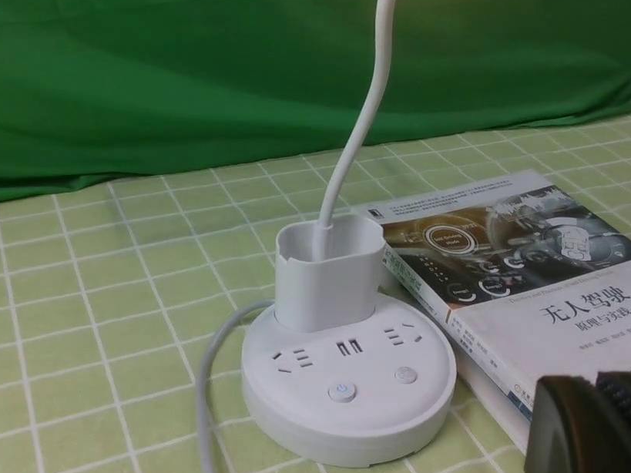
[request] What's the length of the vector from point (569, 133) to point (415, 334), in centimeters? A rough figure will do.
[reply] 45
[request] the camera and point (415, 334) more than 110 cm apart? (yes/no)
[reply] No
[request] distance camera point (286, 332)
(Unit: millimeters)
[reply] 435
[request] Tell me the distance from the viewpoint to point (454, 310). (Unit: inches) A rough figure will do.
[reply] 18
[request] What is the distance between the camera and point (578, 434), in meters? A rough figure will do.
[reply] 0.10
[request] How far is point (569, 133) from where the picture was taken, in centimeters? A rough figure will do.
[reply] 79
